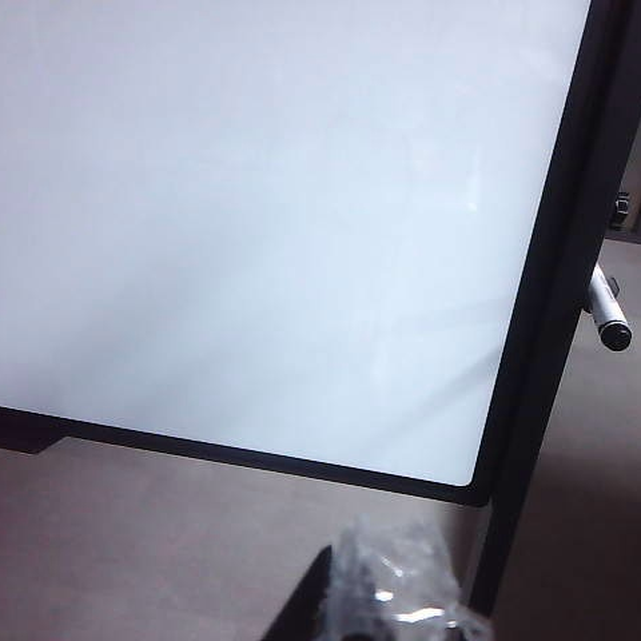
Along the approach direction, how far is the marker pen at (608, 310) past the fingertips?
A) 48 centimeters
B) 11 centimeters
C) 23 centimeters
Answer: C
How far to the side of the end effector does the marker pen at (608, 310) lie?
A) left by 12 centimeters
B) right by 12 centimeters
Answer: B
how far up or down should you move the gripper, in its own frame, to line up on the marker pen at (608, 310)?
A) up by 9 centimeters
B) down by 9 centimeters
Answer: B
